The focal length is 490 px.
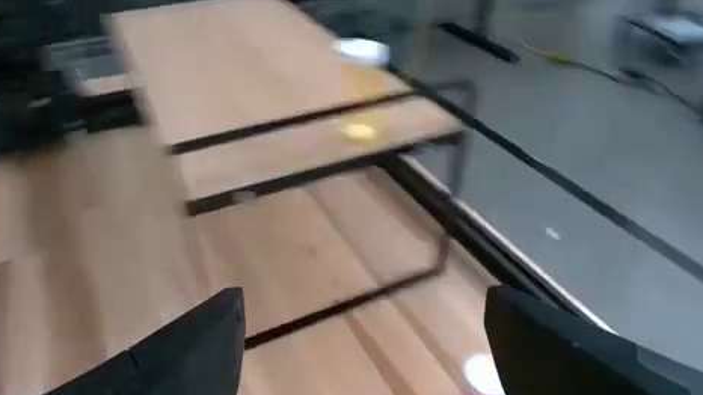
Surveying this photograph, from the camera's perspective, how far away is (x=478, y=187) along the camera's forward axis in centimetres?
196.3

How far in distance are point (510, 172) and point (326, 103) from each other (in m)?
1.819

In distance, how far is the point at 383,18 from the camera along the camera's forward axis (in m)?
3.472

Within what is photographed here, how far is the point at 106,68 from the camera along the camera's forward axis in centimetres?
77.6

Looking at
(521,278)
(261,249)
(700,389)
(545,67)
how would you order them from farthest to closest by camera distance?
1. (545,67)
2. (261,249)
3. (521,278)
4. (700,389)

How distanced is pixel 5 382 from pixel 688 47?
3532mm

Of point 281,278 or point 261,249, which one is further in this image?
point 261,249

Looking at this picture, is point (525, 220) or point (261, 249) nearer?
point (261, 249)

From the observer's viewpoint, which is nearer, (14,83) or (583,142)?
(14,83)

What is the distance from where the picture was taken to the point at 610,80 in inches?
111.14

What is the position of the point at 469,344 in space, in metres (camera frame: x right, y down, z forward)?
(0.090, 0.113, 0.373)

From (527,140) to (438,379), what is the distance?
2.090m

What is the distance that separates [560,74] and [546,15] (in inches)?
40.63

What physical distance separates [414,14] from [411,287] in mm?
3474

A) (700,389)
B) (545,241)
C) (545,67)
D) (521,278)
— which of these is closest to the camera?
(700,389)

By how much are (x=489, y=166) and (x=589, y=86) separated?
1.075 m

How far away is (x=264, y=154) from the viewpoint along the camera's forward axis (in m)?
0.310

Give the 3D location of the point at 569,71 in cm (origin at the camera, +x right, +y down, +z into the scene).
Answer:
(125.3, -72.3, 291.2)

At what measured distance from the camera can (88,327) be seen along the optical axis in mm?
373

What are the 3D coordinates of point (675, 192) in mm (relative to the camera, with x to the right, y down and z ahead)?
(1268, -18, 1974)

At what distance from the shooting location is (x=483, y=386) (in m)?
0.280

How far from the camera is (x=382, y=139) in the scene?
327 millimetres

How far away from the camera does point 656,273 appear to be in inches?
63.06
